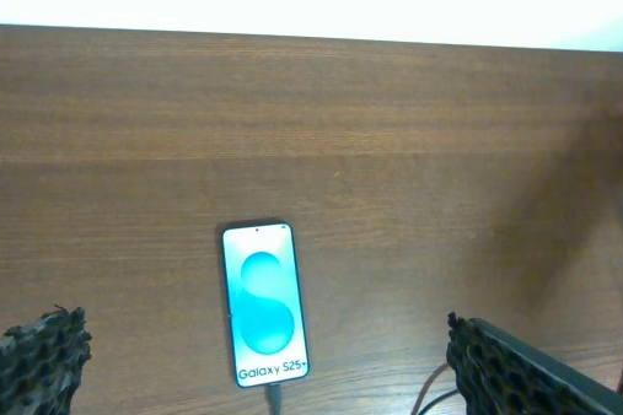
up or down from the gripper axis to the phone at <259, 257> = down
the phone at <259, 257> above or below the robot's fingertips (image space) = above
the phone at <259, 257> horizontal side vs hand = left
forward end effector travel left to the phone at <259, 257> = 27 cm
